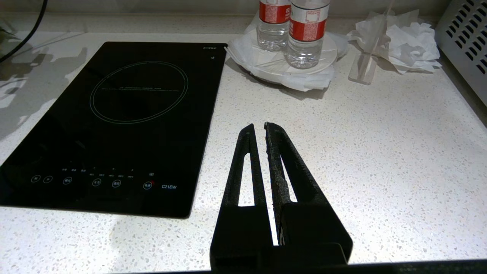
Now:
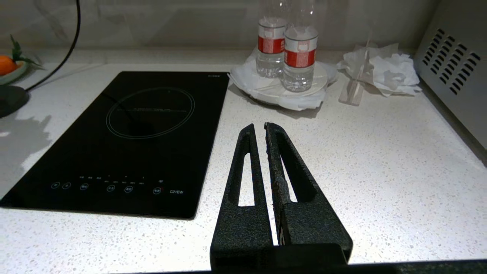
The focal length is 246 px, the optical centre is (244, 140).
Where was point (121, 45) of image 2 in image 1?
[104, 11]
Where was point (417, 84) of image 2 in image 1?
[437, 59]
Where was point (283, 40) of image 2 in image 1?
[288, 7]
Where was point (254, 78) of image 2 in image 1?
[255, 52]
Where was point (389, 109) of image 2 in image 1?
[404, 88]
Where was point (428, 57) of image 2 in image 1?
[454, 27]
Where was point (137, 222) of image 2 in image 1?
[127, 221]
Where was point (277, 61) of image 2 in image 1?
[281, 31]
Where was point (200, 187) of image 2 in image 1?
[195, 181]
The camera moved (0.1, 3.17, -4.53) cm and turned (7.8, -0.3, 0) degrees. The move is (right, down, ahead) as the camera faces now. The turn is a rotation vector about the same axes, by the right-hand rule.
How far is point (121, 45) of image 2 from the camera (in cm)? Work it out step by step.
Match in image 1: (104, 11)
Lens distortion: small
Without the rotation = (104, 11) rotated by (-7.8, 0.3, 0) degrees = (114, 51)
Shift in x = 114 - 121 = -7 px, too small to triangulate
Depth ~ 69.4 cm
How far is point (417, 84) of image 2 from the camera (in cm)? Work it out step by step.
Match in image 1: (437, 59)
Lens distortion: small
Without the rotation = (437, 59) rotated by (-7.8, 0.3, 0) degrees = (432, 94)
Shift in x = 432 - 417 = 15 px
Pixels from centre = 432 - 244 = 188 px
Depth = (focal length * move right - pixels from centre * move ahead) / shift = (246 * 0.1 - 188 * (-4.53)) / 15 = (24.6 - (-851.64)) / 15 = 876.24 / 15 = 58.4 cm
